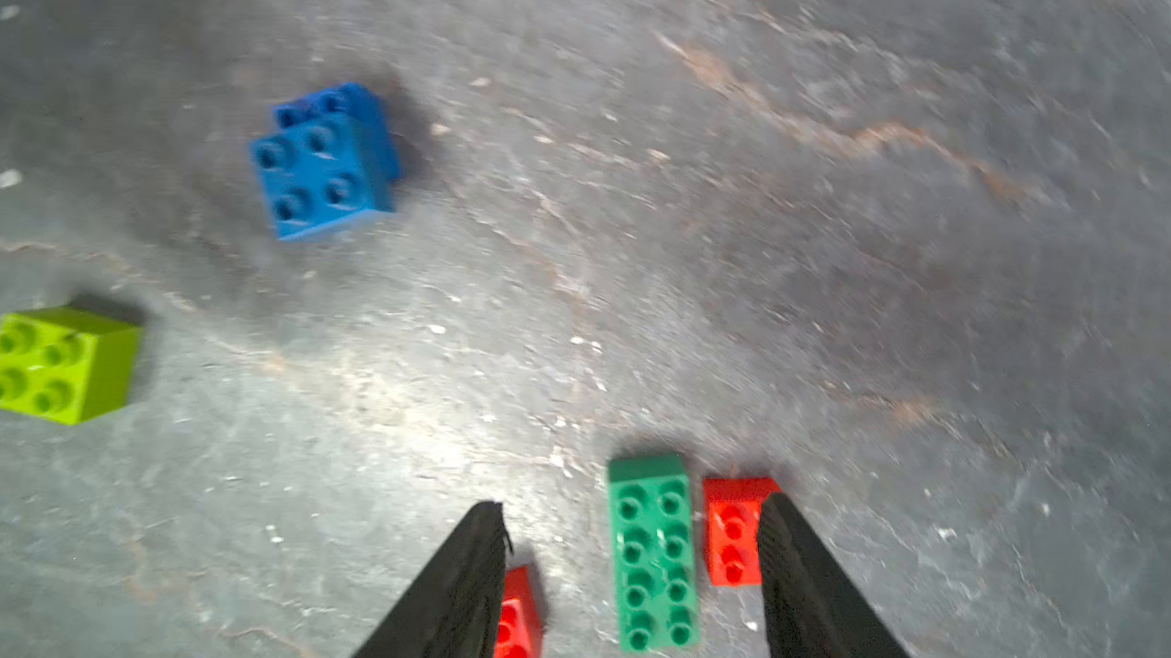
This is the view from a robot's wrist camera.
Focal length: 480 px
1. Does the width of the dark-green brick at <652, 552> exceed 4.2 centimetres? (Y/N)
N
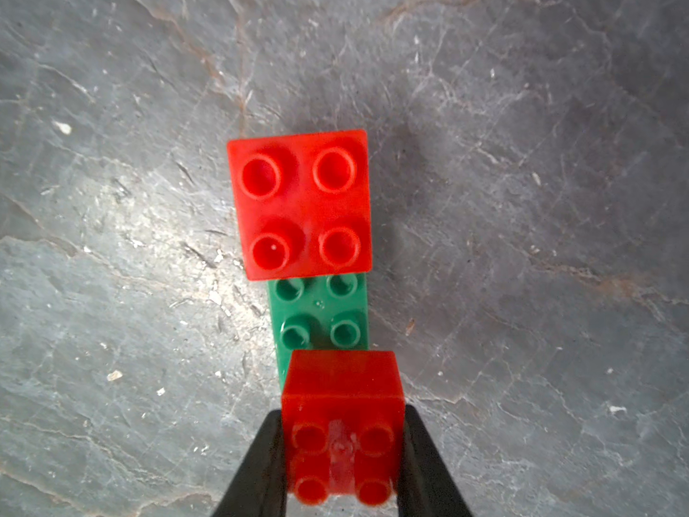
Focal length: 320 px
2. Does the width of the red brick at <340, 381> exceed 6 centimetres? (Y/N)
N
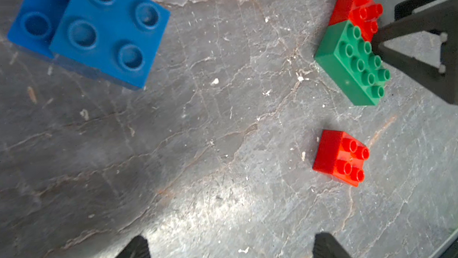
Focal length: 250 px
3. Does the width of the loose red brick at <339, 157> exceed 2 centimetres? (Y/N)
Y
